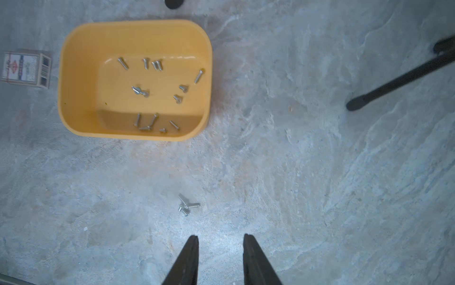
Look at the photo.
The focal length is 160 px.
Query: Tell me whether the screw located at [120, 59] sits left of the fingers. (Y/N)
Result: Y
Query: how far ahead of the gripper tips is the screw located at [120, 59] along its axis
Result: 29 cm
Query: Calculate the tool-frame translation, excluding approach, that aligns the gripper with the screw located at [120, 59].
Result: 20 cm left, 10 cm up
